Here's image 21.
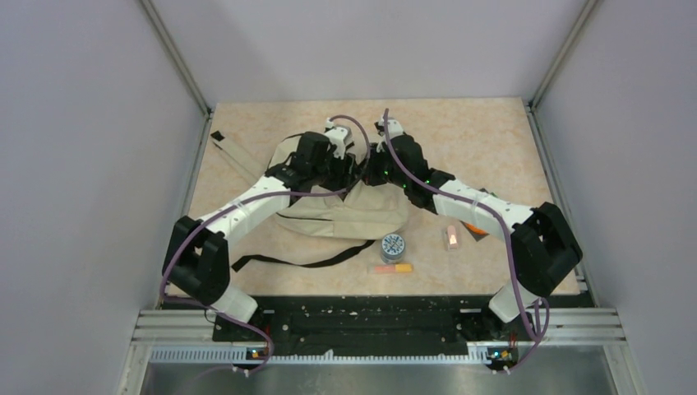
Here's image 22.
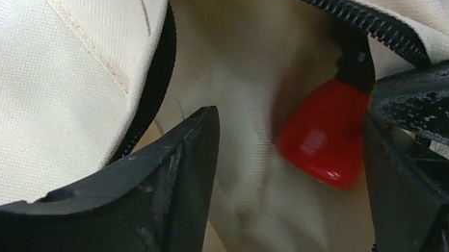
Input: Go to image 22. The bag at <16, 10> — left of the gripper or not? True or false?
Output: True
